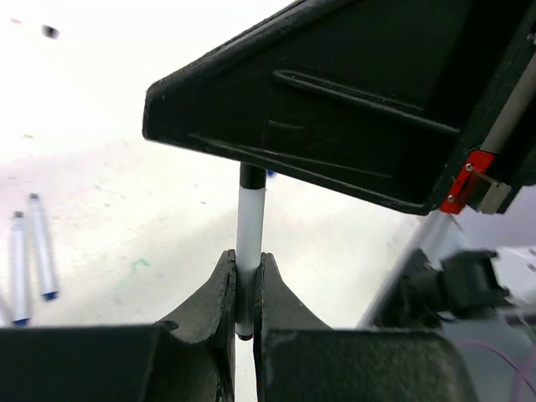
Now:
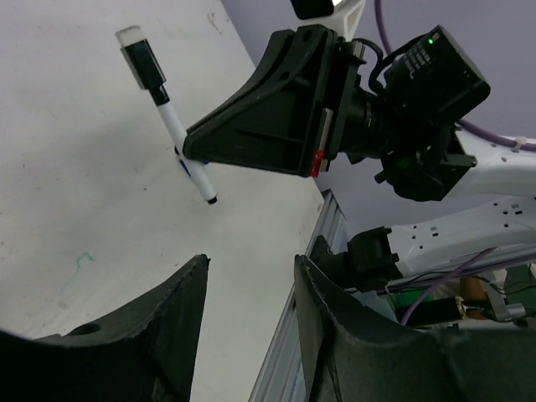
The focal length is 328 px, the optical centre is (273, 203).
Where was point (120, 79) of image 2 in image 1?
hidden
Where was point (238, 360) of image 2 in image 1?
hidden
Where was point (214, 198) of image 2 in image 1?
moved
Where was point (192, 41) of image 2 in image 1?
hidden
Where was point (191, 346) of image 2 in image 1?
on the gripper
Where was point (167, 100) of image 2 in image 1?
moved
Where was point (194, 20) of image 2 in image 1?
hidden
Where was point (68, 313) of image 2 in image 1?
[120, 309]
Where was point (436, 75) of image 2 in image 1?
moved
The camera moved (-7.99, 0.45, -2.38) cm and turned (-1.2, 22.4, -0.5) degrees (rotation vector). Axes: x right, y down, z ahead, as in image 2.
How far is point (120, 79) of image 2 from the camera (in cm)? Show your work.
Match in image 1: hidden, so can't triangulate
Depth ~ 35.2 cm
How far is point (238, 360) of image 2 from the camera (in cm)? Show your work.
Match in image 1: hidden, so can't triangulate
Depth ~ 36.2 cm
